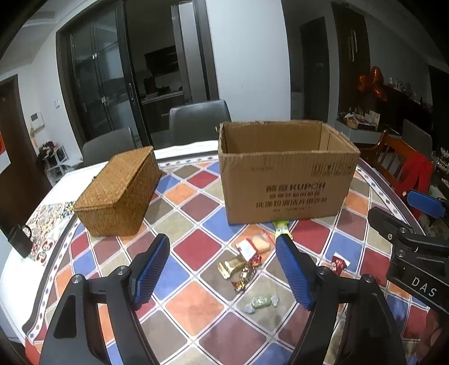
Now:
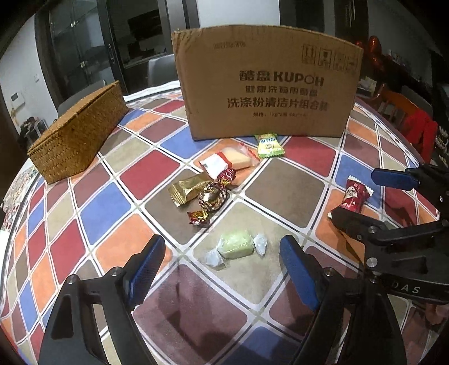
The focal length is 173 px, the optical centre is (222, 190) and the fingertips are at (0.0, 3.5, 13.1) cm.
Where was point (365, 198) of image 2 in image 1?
[343, 268]
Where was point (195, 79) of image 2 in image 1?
[235, 189]
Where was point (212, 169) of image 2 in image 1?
[245, 253]
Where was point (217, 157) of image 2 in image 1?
[248, 244]
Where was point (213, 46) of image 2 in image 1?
[250, 169]
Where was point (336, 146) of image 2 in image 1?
[331, 225]
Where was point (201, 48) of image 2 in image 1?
[241, 170]
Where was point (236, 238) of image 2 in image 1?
[261, 297]
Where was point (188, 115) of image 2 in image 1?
[227, 210]
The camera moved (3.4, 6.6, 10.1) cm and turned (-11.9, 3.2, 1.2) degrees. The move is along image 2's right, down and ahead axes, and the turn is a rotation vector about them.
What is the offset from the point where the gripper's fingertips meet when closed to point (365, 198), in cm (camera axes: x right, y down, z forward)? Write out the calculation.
In image 1: (343, 268)
Lens distortion: too large to triangulate
Estimated depth ≈ 13.2 cm
Right of the camera ≈ 14.7 cm
Down from the camera ≈ 0.8 cm
From the fingertips = (right, down, depth) − fingertips = (14.7, 0.8, 13.2) − (0.0, 3.5, 13.1) = (14.7, -2.7, 0.1) cm
Would the fingertips close on that exact spot? no
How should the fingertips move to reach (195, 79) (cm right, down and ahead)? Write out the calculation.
In image 1: (235, 189)
Lens distortion: too large to triangulate
Estimated depth ≈ 15.8 cm
Right of the camera ≈ -3.0 cm
Down from the camera ≈ -12.1 cm
From the fingertips = (right, down, depth) − fingertips = (-3.0, -12.1, 15.8) − (0.0, 3.5, 13.1) = (-3.0, -15.6, 2.7) cm
Would the fingertips close on that exact spot? no
